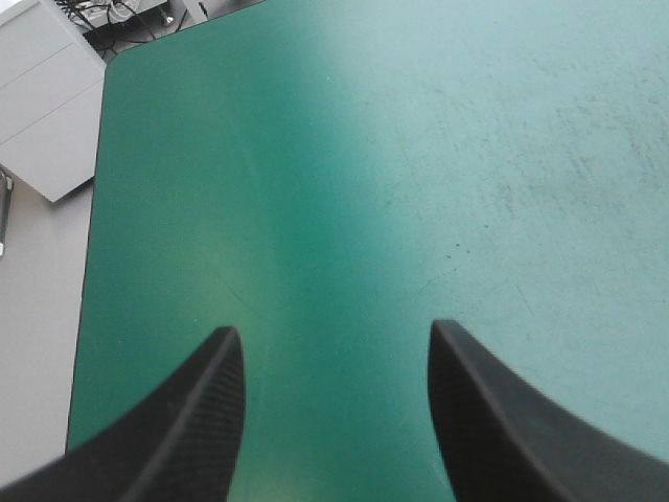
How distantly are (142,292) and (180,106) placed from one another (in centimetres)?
25.1

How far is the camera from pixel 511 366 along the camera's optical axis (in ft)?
1.267

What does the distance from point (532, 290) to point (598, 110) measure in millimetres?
188

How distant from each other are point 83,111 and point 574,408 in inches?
74.99

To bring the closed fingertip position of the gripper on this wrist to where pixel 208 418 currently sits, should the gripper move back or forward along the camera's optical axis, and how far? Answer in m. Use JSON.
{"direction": "back", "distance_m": 0.029}

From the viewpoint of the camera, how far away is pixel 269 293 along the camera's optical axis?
1.571 feet

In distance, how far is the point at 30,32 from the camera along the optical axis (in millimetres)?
1620

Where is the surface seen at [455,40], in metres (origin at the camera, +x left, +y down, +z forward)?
(-0.136, -0.203, 0.568)

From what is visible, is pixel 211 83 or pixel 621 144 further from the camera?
pixel 211 83

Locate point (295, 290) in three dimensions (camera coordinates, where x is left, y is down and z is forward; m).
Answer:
(0.032, 0.059, 0.472)

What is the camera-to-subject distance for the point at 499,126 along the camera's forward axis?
1.631ft

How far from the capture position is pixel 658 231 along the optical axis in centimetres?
40.5

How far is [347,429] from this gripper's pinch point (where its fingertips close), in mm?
305

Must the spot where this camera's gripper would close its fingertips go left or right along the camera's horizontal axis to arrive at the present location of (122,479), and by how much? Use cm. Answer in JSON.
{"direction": "left", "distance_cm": 2.7}

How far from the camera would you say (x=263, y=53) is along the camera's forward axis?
0.652m

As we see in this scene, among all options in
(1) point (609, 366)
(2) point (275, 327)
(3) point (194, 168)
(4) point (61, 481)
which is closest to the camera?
(4) point (61, 481)

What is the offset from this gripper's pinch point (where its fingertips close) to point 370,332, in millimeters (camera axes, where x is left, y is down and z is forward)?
(-32, 57, 311)

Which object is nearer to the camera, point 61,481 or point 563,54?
point 61,481

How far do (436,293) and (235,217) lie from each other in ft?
0.733

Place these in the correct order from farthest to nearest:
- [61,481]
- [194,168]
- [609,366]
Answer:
[194,168]
[609,366]
[61,481]

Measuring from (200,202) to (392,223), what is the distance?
0.216 m

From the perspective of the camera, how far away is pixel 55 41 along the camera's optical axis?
167.3 cm

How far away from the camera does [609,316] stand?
0.384 meters

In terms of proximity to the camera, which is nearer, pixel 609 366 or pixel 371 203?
pixel 609 366

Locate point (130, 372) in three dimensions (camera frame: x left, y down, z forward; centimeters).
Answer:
(18.5, 13.6, 48.0)

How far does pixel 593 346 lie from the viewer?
377 mm

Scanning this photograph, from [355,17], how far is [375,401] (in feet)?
1.490
